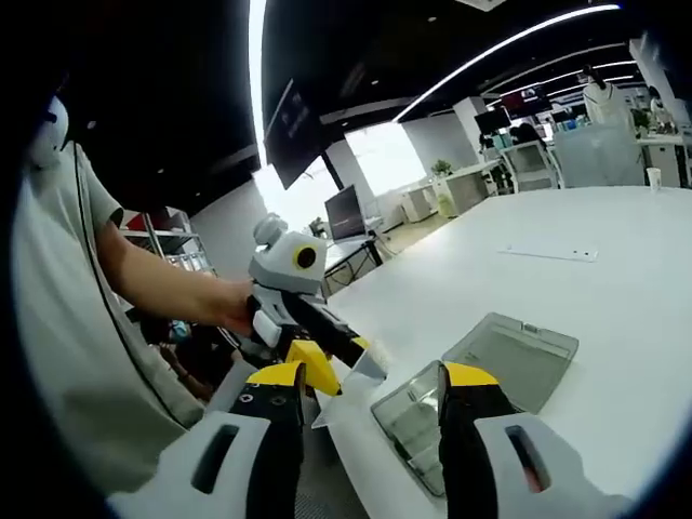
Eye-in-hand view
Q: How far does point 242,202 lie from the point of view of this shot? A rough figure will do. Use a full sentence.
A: Point 242,202 lies at roughly 4.0 m from the camera.
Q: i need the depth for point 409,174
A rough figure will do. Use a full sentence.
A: The estimated depth of point 409,174 from the camera is 5.0 m.
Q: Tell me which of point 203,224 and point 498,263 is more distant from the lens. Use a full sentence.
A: Of point 203,224 and point 498,263, the one farther from the camera is point 203,224.
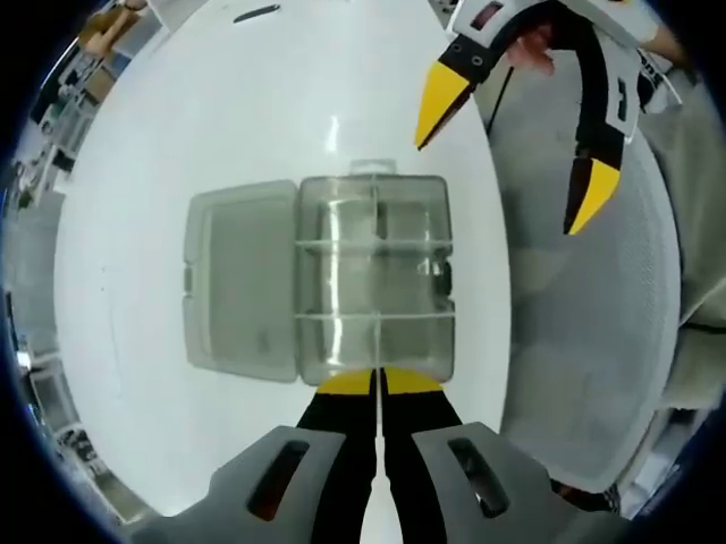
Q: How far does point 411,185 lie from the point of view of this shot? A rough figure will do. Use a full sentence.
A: Point 411,185 lies at roughly 0.2 m from the camera.
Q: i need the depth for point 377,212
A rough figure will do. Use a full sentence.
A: The estimated depth of point 377,212 from the camera is 0.2 m.
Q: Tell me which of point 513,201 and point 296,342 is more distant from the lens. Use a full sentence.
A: Of point 513,201 and point 296,342, the one farther from the camera is point 513,201.
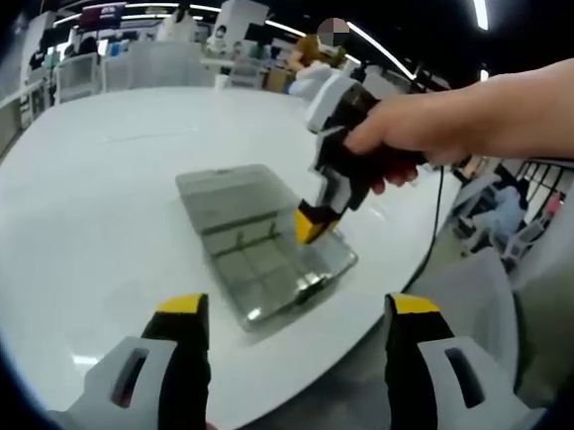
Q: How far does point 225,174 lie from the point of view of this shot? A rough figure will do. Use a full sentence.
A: Point 225,174 lies at roughly 0.3 m from the camera.
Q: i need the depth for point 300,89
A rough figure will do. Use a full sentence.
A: The estimated depth of point 300,89 from the camera is 0.2 m.
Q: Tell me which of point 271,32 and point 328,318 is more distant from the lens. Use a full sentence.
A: Of point 271,32 and point 328,318, the one farther from the camera is point 271,32.
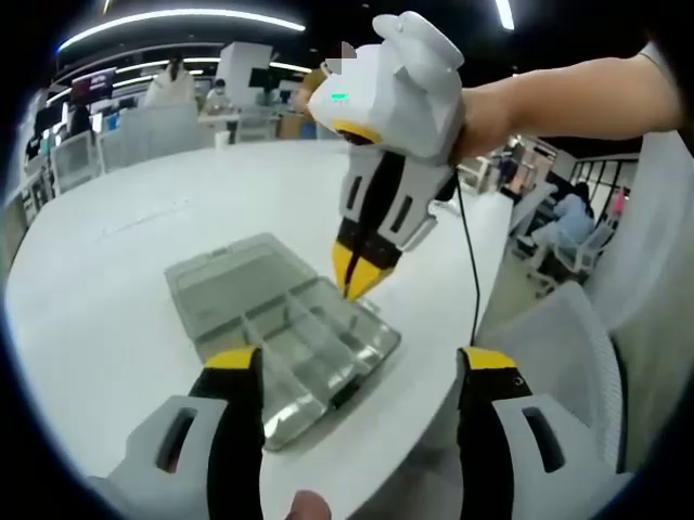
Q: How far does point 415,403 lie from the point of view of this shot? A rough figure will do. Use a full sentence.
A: Point 415,403 lies at roughly 0.2 m from the camera.
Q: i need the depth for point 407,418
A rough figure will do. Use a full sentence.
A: The estimated depth of point 407,418 from the camera is 0.2 m.
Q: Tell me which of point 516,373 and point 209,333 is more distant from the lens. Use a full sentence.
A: Of point 516,373 and point 209,333, the one farther from the camera is point 209,333.
